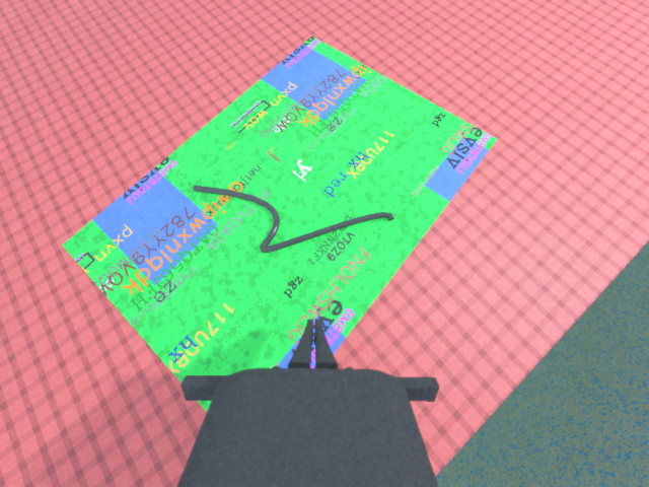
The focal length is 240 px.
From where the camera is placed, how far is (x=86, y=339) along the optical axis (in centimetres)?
20.9

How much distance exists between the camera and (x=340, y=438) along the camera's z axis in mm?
84

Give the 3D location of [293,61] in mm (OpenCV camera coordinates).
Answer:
(-39, -227, 302)

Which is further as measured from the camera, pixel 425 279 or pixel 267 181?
pixel 267 181

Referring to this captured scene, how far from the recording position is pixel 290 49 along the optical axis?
0.312 metres

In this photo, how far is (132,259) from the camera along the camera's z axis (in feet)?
0.749

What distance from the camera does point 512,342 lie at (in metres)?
0.199

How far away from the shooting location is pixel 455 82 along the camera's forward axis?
0.287 meters

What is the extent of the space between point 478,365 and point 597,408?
1.573 feet

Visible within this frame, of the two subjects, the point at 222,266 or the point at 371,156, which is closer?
the point at 222,266

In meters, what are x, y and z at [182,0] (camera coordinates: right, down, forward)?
(-0.206, -0.351, 0.349)

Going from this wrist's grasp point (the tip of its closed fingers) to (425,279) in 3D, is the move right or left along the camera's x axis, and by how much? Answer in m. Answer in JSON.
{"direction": "right", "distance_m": 0.098}

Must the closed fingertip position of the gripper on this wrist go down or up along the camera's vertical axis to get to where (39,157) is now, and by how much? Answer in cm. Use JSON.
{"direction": "up", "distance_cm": 15.0}

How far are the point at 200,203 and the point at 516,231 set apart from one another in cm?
30.9

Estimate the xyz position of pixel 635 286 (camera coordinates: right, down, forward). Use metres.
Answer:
(0.778, 0.108, 0.605)

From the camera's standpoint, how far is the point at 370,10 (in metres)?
0.331

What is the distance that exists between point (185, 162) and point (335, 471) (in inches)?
11.31

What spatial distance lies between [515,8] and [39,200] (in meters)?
0.621

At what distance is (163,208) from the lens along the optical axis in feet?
0.800

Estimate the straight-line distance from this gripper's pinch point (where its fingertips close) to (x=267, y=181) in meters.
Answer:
0.156

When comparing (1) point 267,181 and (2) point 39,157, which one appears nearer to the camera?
(1) point 267,181

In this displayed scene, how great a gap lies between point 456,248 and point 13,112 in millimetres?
529

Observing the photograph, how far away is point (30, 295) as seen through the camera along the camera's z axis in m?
0.223

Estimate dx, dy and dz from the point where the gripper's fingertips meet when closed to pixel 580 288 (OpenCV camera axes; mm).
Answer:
(230, -15, 47)

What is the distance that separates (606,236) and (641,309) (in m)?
0.563
